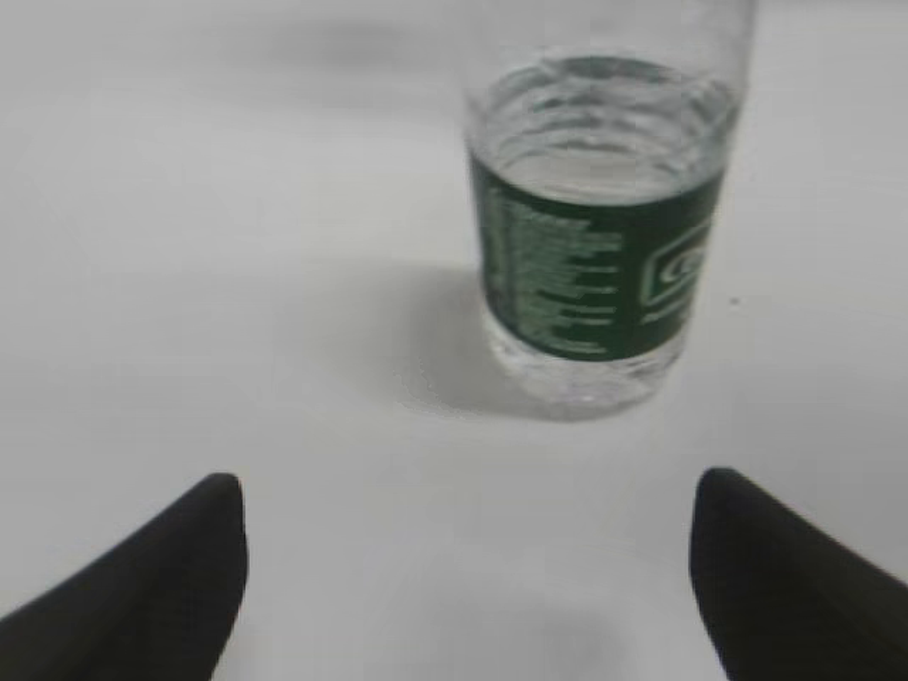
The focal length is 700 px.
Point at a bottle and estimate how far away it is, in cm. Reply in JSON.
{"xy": [603, 102], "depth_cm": 13.5}
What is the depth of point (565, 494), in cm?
19.1
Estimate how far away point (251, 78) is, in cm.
34.7
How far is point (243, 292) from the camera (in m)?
0.250
